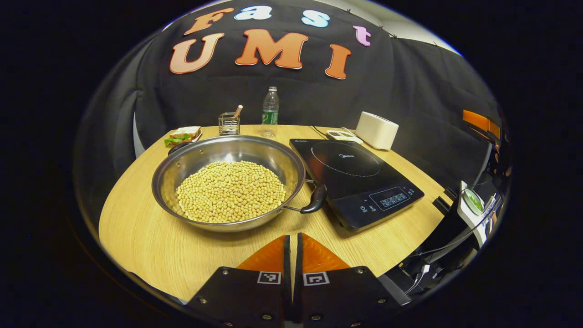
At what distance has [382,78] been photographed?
27.24 inches

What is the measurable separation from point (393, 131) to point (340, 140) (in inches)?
11.57

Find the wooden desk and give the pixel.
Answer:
(136,228)

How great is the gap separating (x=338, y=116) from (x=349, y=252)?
0.890 m

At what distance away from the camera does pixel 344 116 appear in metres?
0.870

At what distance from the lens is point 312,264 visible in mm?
85

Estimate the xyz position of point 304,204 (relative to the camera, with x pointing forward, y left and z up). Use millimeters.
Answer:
(265, -27, -81)

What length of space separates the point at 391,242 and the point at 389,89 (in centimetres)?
113.7

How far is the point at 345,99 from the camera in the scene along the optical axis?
79.1 centimetres

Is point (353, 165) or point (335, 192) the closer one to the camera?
point (335, 192)

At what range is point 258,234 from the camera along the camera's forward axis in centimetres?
19.3

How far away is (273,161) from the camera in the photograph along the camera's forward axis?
1.037 ft

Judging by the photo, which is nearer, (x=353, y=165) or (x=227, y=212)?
(x=227, y=212)

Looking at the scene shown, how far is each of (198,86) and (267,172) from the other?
71.7cm

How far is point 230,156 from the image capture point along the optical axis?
0.325 metres

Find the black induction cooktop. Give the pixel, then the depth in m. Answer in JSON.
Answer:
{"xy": [355, 179], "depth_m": 0.281}

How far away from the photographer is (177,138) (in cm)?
40.4

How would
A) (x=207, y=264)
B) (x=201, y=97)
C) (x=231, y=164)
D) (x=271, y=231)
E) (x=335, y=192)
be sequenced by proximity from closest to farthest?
(x=207, y=264) < (x=271, y=231) < (x=335, y=192) < (x=231, y=164) < (x=201, y=97)

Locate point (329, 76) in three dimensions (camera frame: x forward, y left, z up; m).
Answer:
(0.681, -0.233, 0.603)
